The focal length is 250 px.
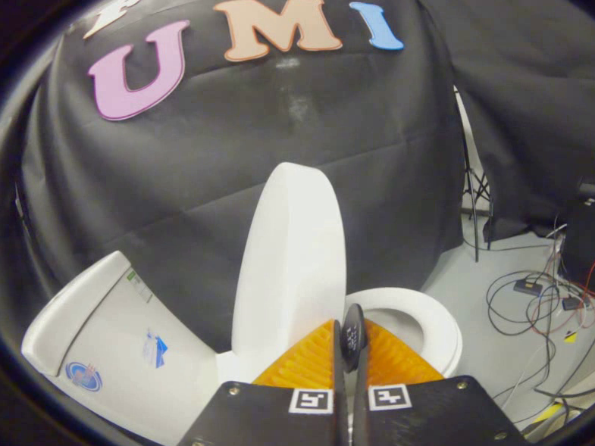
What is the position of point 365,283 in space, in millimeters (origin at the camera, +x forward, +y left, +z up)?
(779, -222, -233)

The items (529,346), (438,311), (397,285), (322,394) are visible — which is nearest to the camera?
(322,394)

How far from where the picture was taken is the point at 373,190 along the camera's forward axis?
69.3 cm

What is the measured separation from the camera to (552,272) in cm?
60.7

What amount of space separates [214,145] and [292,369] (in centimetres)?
57.5

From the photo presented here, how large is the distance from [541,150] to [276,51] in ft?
3.913

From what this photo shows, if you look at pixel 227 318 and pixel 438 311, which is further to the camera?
pixel 227 318

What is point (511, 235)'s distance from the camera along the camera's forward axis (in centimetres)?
98.2

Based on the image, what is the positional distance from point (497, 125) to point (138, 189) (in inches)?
54.62

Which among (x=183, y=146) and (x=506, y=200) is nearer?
(x=183, y=146)

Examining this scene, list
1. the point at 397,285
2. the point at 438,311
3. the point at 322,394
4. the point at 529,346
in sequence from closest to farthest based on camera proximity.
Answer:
the point at 322,394 → the point at 438,311 → the point at 529,346 → the point at 397,285

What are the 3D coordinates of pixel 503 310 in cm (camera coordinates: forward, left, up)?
(61.7, -73.5, -37.3)

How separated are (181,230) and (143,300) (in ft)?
0.863

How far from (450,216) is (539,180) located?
570 millimetres

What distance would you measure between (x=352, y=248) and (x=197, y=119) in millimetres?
593

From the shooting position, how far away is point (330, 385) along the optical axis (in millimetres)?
75

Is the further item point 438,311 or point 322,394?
point 438,311

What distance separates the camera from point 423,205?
0.781m

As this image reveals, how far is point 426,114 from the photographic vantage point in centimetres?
69.2

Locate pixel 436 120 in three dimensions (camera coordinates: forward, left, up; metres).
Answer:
(0.720, -0.483, 0.434)

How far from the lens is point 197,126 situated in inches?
20.54

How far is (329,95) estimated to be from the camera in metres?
0.597

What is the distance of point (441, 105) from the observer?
2.361 feet
